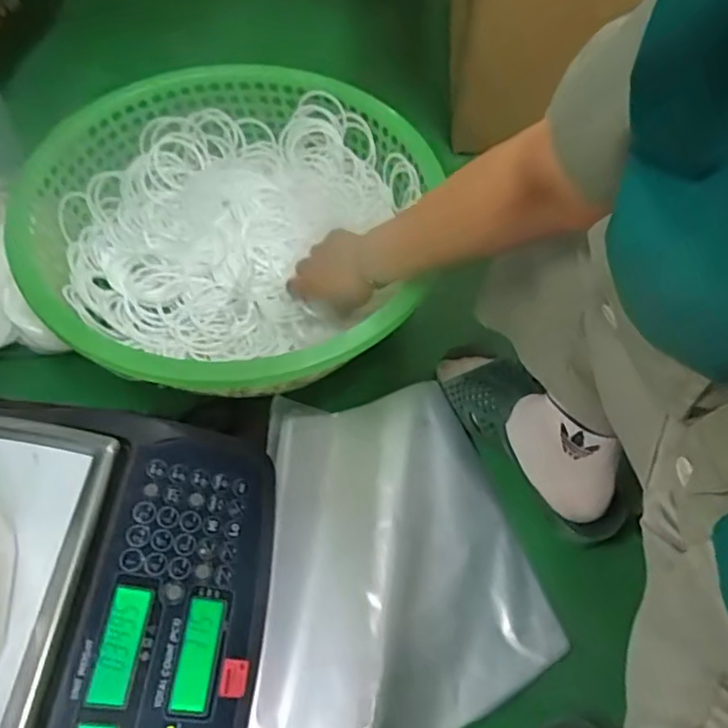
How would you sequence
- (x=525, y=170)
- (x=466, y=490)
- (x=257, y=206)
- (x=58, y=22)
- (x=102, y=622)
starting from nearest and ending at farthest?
(x=525, y=170) → (x=102, y=622) → (x=466, y=490) → (x=257, y=206) → (x=58, y=22)

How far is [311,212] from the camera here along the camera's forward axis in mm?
699

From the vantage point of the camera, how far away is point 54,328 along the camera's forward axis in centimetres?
51.4

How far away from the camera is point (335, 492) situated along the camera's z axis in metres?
0.651

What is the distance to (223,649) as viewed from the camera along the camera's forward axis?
17.99 inches

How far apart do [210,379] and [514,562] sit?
33.9cm

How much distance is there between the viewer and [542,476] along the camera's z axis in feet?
1.776

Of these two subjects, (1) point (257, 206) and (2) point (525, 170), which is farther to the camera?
(1) point (257, 206)

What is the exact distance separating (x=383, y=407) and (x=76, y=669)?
34.7cm

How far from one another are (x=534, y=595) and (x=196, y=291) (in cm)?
47.3

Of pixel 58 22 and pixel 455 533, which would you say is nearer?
pixel 455 533

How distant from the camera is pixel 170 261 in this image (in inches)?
27.01

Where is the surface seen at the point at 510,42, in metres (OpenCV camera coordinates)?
(0.182, -0.399, 0.736)

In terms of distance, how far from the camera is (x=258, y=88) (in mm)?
713

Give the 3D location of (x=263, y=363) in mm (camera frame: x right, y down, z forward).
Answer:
(-84, -1, 502)

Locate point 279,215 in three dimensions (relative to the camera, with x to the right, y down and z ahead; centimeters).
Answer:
(-9.9, -17.3, 69.6)

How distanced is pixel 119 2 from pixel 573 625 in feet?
4.214

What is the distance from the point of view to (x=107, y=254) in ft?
2.249

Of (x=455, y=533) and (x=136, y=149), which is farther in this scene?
(x=136, y=149)

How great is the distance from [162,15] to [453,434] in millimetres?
1109

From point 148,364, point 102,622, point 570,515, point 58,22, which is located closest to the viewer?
point 102,622

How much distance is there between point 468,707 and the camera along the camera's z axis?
511 mm

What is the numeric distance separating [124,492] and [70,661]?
0.118 m
